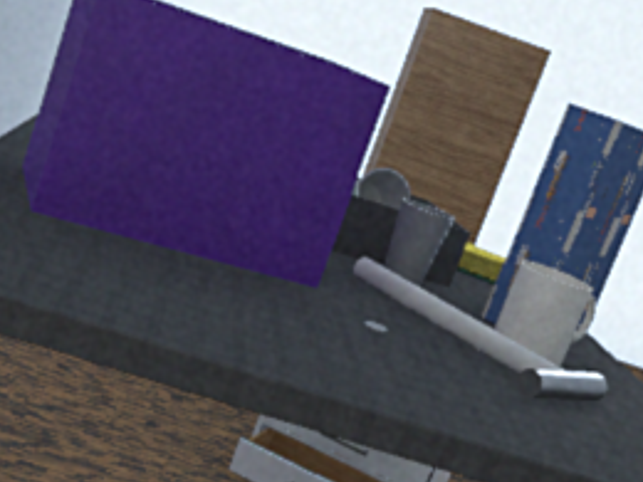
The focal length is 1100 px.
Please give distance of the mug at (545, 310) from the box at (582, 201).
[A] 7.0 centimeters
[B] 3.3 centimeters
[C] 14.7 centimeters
[C]
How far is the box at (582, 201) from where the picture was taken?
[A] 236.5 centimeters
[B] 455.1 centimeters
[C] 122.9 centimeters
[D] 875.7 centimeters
[C]
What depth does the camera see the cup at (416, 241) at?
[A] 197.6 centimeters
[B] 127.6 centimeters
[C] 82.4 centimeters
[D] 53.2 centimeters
[B]
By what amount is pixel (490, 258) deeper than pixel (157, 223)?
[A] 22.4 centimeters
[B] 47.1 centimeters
[B]
